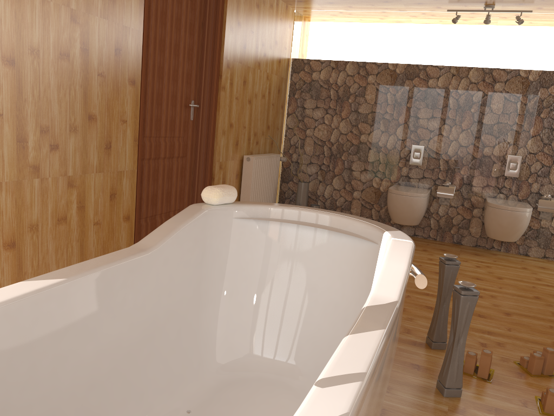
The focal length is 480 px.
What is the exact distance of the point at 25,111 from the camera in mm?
2214

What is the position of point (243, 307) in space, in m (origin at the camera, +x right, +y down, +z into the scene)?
(-0.14, 0.41, 2.00)

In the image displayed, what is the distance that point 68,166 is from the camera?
98.8 inches

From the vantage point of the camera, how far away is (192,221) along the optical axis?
5.81 feet

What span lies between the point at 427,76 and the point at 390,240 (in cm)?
353

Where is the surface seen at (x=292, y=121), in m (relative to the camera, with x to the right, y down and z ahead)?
(0.17, -0.94, 5.24)

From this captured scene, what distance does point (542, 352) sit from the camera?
2.32m

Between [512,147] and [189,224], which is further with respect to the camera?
[512,147]

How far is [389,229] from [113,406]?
1089 mm

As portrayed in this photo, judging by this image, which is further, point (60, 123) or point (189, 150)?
point (189, 150)

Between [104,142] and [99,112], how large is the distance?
0.17m

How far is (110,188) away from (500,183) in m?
3.56

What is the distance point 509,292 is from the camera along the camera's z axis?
3.42 metres

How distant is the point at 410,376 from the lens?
2.11 m

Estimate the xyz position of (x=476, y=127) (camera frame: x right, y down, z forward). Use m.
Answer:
(1.91, -0.77, 4.58)

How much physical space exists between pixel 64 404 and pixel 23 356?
205 mm

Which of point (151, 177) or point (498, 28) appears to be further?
point (498, 28)

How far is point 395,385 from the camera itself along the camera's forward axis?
202cm

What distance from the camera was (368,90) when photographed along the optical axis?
16.1ft

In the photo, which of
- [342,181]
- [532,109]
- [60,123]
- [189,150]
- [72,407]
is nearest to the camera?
[72,407]

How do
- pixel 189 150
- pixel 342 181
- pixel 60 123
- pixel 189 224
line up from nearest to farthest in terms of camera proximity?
pixel 189 224
pixel 60 123
pixel 189 150
pixel 342 181

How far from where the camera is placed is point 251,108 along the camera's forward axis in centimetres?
447

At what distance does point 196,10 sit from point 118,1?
42.8 inches
